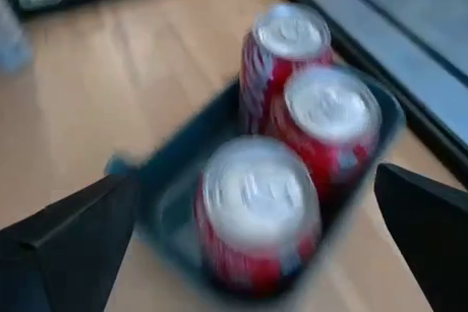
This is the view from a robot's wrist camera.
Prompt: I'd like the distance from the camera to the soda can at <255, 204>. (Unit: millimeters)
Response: Around 156 mm

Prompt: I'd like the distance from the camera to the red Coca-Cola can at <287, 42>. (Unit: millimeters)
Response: Around 226 mm

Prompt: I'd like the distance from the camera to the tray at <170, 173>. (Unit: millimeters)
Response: Around 286 mm

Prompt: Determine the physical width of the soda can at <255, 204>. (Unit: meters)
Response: Around 0.060 m

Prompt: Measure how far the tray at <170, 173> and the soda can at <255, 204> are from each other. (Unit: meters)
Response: Around 0.145 m

